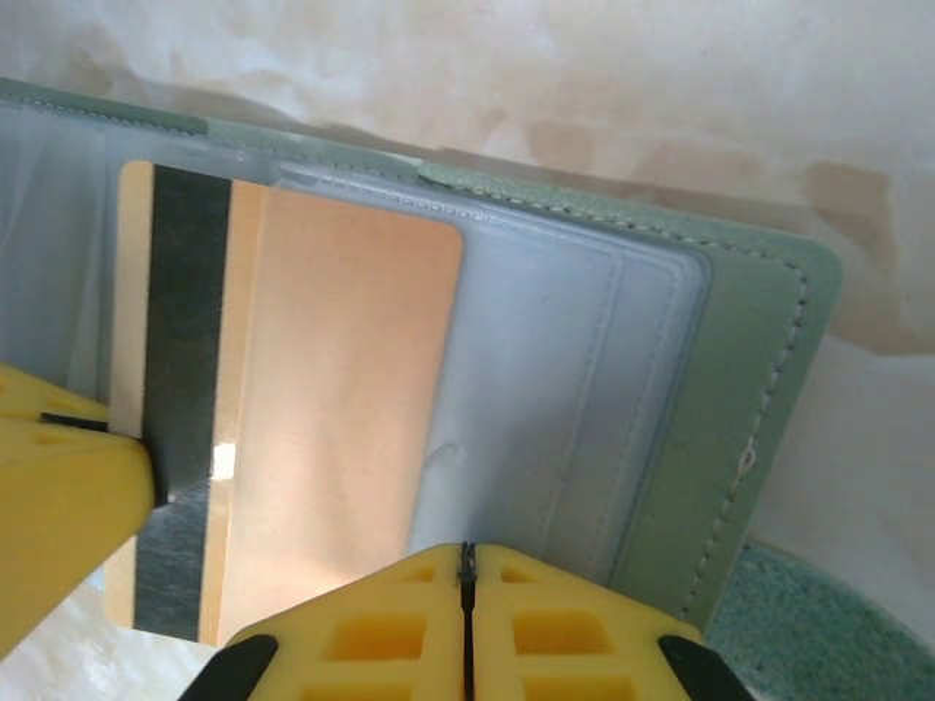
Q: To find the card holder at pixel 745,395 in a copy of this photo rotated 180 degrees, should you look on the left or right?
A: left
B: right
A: A
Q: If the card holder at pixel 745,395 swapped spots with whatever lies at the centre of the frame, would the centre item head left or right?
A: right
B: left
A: A
